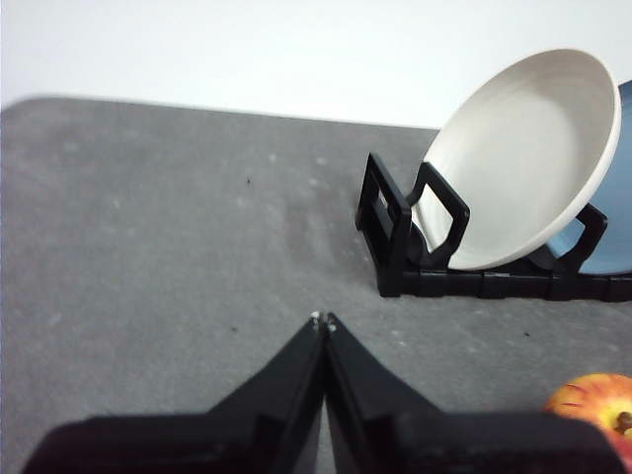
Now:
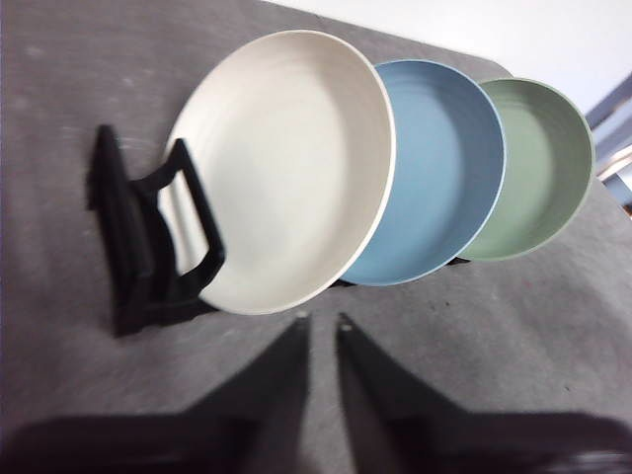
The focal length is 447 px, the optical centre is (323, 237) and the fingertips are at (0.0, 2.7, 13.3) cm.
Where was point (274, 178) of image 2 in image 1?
[508, 177]
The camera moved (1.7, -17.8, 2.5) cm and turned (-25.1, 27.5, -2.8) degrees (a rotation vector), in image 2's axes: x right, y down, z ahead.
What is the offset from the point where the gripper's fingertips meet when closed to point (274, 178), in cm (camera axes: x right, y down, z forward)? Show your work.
Match in image 1: (508, 177)
Lens distortion: small
Corrected for the turn = (508, 177) rotated by (25.1, -27.5, 2.8) degrees = (299, -33)
Parallax in y = -33 - 178 = -211 px
Pixels from centre = -33 - 237 = -270 px
Depth = (focal length · move down - pixels from centre · move ahead) / parallax = (447 · (-17.8) - (-270) · 2.5) / (-211) = (-7956.6 - (-675)) / (-211) = -7281.6 / (-211) = 34.5 cm
Right of the camera = (x - centre x) · depth / focal length = (274 - 323) · 34.5 / 447 = -3.8 cm
Down from the camera = (y - centre y) · depth / focal length = (178 - 237) · 34.5 / 447 = -4.6 cm
From the fingertips = (right, down, depth) - fingertips = (-3.8, -4.6, 34.5) - (0.0, 2.7, 13.3) = (-3.8, -7.3, 21.2) cm
Would closing now pinch that exact spot? no
